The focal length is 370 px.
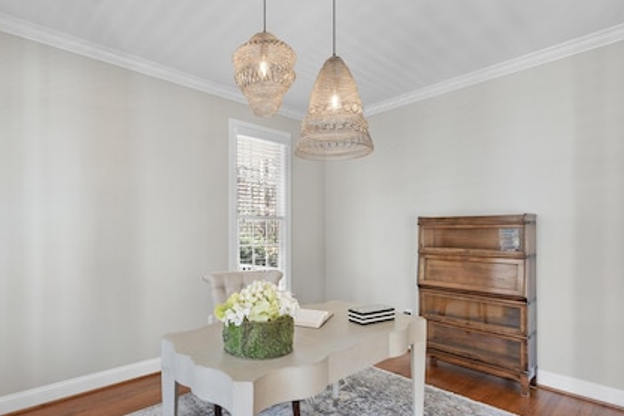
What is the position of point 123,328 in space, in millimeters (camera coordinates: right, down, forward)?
(-1590, 1014, 2823)

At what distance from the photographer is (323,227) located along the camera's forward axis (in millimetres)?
4789

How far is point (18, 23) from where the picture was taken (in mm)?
2416

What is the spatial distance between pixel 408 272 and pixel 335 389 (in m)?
1.67

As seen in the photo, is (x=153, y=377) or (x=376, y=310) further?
(x=153, y=377)

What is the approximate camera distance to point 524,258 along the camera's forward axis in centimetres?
307

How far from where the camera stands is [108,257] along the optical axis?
2.78 m

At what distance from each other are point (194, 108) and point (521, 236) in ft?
9.94

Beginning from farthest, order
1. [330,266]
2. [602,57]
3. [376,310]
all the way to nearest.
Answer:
1. [330,266]
2. [602,57]
3. [376,310]

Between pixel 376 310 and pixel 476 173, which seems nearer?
pixel 376 310

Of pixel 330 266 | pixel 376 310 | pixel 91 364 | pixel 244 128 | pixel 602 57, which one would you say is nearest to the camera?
pixel 376 310

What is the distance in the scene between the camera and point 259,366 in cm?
142

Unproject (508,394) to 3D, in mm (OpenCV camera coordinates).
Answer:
(1502, 1469, 2978)

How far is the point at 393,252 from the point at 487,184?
1.13m

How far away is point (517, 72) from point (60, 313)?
4.22 meters

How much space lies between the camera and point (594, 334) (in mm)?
3012

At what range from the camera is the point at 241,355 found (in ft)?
4.95

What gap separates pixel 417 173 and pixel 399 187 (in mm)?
235

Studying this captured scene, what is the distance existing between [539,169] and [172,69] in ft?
10.7

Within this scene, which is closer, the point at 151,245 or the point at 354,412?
the point at 354,412

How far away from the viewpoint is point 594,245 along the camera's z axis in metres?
3.06

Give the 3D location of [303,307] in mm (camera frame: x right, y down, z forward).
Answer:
(-70, 666, 2385)

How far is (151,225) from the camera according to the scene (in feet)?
10.1
